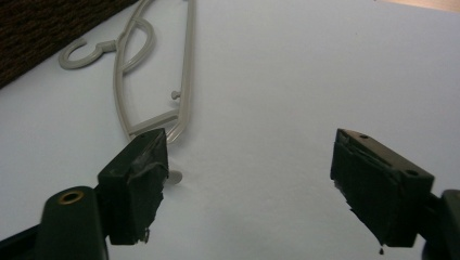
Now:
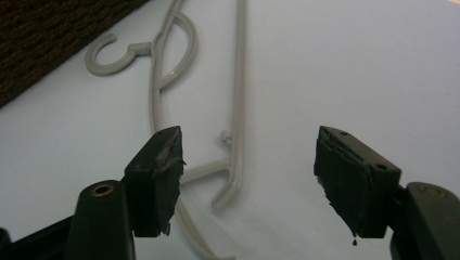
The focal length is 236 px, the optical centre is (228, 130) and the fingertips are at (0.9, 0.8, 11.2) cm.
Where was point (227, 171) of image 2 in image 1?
[176, 117]
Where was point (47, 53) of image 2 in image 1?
[23, 53]
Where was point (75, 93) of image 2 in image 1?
[48, 84]
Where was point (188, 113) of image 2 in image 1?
[146, 87]
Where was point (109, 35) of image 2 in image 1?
[79, 40]
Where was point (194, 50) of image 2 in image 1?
[152, 43]
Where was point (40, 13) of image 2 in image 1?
[18, 18]
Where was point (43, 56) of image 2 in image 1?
[20, 56]
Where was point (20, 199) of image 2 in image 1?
out of view
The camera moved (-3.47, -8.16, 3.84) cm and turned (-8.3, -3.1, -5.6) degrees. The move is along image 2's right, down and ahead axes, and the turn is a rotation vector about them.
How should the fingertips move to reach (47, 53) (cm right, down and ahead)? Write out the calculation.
Same point in image 1: (23, 53)
Lens distortion: small
With the camera's turn undone = (23, 53) rotated by (8.3, 3.1, 5.6) degrees = (42, -2)
Parallax in y = -2 - 53 = -55 px
Pixels from centre = -2 - 130 = -132 px
Depth = (focal length * move down - pixels from centre * move ahead) / parallax = (236 * (-8.16) - (-132) * 3.84) / (-55) = (-1925.76 - (-506.88)) / (-55) = -1418.88 / (-55) = 25.8 cm
Right of the camera ≈ -20.1 cm
Down from the camera ≈ -8.5 cm
Offset = (right, down, depth) - fingertips = (-20.1, -8.5, 25.8) - (0.9, 0.8, 11.2) = (-21.0, -9.3, 14.6) cm
If I closed now, would that point be between the fingertips? no
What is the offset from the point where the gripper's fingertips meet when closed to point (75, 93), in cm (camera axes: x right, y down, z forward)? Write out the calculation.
Same point in image 1: (48, 84)
Lens distortion: small
With the camera's turn undone = (48, 84) rotated by (8.3, 3.1, 5.6) degrees = (67, 33)
Parallax in y = 33 - 93 = -60 px
Pixels from centre = 33 - 130 = -97 px
Depth = (focal length * move down - pixels from centre * move ahead) / parallax = (236 * (-8.16) - (-97) * 3.84) / (-60) = (-1925.76 - (-372.48)) / (-60) = -1553.28 / (-60) = 25.9 cm
Right of the camera ≈ -17.0 cm
Down from the camera ≈ -4.1 cm
Offset = (right, down, depth) - fingertips = (-17.0, -4.1, 25.9) - (0.9, 0.8, 11.2) = (-17.9, -4.9, 14.7) cm
If I closed now, would that point be between the fingertips? no
